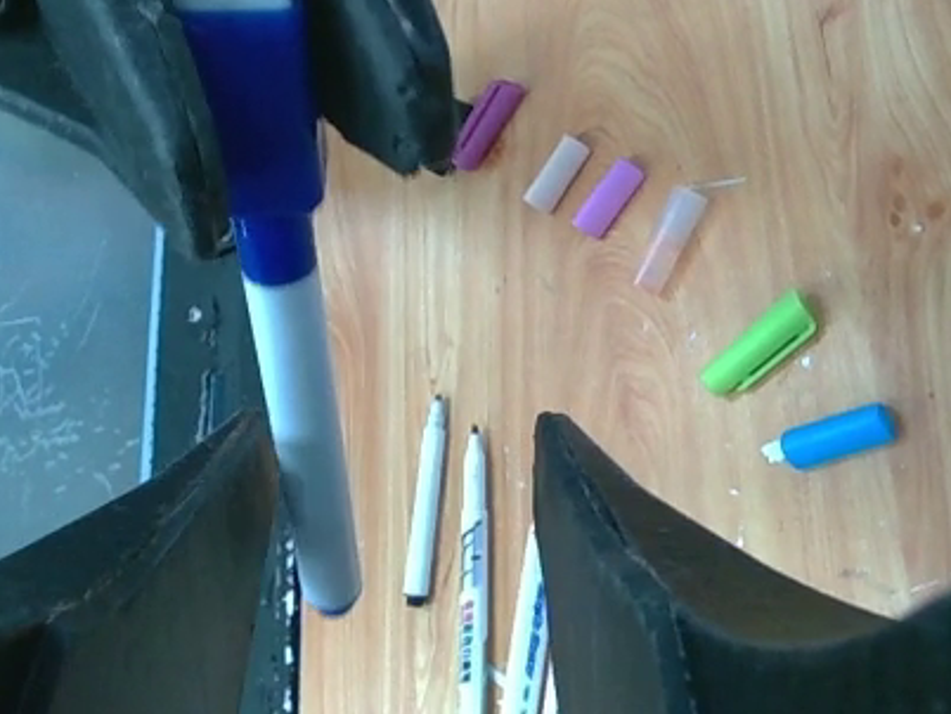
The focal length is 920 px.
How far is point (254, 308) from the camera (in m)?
0.108
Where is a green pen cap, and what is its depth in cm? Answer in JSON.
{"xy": [788, 322], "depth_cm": 28.6}
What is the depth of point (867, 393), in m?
0.276
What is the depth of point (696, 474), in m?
0.306
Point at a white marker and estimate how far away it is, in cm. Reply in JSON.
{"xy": [474, 509], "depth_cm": 35.5}
